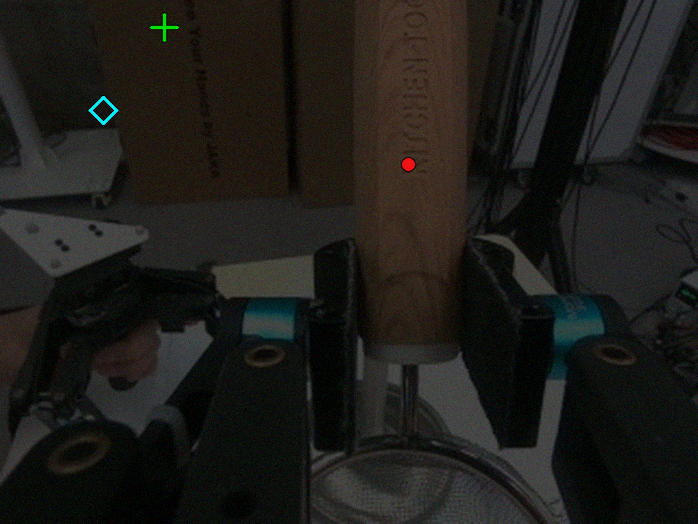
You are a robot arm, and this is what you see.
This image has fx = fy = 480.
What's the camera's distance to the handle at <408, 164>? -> about 0.3 feet
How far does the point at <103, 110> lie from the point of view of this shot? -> about 8.1 feet
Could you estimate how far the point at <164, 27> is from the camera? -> about 5.2 feet
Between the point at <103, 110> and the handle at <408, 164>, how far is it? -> about 9.2 feet
